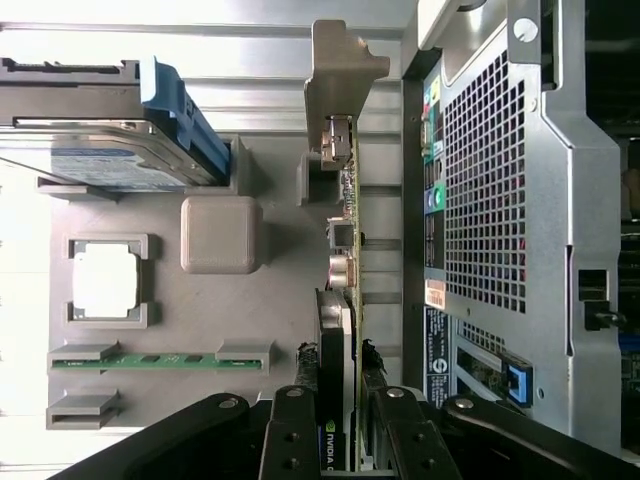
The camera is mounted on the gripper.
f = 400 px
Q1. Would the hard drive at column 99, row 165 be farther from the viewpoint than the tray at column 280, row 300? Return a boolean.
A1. False

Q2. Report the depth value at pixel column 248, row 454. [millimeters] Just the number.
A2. 98

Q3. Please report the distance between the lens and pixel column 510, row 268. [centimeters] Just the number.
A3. 16.4

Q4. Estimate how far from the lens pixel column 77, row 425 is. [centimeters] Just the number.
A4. 25.5

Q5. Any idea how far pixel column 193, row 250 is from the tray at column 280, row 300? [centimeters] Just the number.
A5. 14.7

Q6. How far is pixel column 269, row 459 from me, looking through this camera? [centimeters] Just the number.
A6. 7.5

